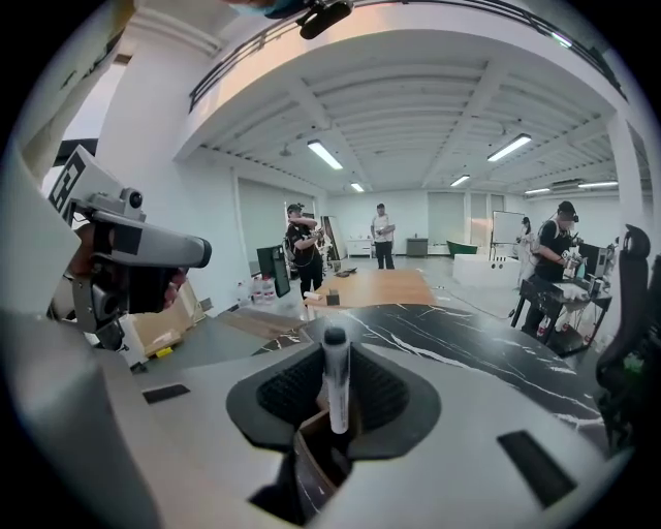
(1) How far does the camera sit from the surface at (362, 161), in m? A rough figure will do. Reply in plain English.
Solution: The estimated depth of the surface at (362, 161) from the camera is 3.4 m.
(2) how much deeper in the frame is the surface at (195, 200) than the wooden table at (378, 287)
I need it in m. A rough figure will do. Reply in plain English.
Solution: The range offset of the surface at (195, 200) beyond the wooden table at (378, 287) is 0.5 m.
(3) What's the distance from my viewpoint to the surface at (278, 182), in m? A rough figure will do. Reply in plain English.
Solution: The depth of the surface at (278, 182) is 3.7 m.
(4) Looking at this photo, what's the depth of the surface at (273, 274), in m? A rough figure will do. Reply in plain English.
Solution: The depth of the surface at (273, 274) is 3.1 m.
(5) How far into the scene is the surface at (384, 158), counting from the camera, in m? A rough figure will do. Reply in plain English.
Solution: The surface at (384, 158) has a depth from the camera of 3.2 m.
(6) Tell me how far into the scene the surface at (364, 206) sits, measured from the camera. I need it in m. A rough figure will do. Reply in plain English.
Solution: From the viewpoint of this photo, the surface at (364, 206) is 5.6 m away.
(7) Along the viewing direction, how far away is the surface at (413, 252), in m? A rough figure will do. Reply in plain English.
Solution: The range from the camera to the surface at (413, 252) is 5.6 m.
